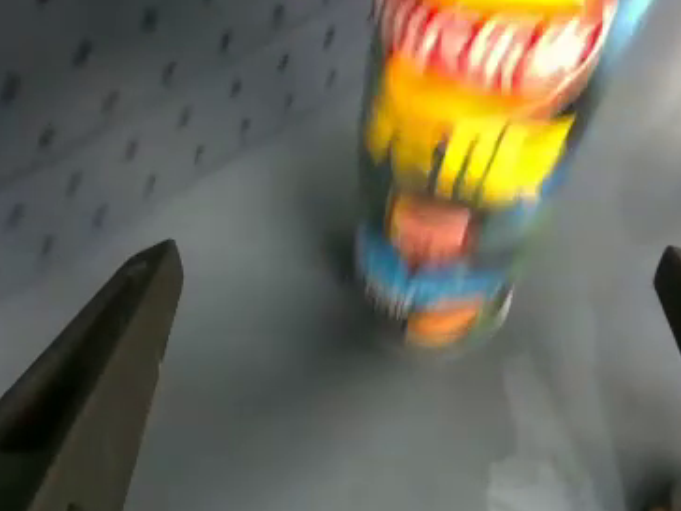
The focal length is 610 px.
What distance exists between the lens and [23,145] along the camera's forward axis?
0.220 m

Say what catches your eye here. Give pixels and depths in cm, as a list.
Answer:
- shelf (247,470): 22.3 cm
- chip can (481,133): 13.3 cm

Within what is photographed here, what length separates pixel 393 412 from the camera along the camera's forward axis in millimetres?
231

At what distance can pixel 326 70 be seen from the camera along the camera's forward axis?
0.287 m

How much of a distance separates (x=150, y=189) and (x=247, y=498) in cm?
14.0

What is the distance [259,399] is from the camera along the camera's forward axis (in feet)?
0.776

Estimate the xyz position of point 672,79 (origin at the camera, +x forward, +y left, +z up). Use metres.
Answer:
(0.301, -0.168, 0.088)

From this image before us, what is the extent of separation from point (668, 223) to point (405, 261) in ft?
0.475

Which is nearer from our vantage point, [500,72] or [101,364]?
[101,364]

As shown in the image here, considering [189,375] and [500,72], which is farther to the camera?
[189,375]

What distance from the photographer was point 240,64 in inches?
9.96

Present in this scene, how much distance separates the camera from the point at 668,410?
218 mm

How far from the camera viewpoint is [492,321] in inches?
8.96

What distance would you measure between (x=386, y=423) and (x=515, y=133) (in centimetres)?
13.5

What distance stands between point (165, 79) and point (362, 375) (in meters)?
0.135

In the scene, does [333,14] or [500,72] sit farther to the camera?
[333,14]

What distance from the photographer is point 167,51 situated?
227 mm

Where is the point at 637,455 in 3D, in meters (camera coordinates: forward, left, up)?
(0.212, -0.110, -0.074)
